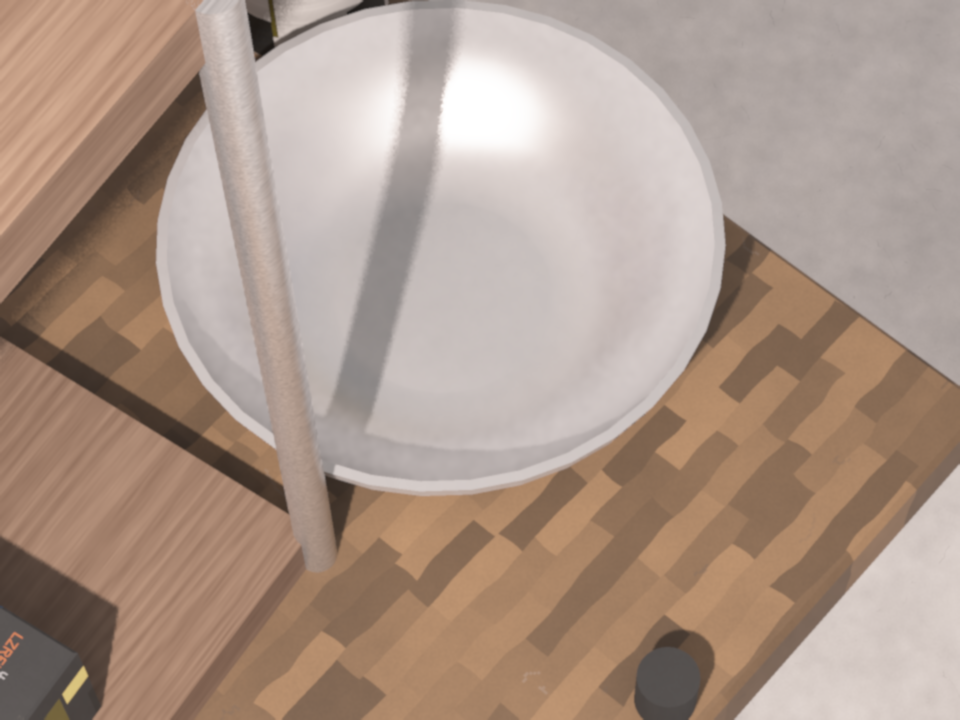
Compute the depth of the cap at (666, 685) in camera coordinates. ~668 millimeters
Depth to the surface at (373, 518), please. ~711 millimeters
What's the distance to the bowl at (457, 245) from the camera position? ~748 millimeters
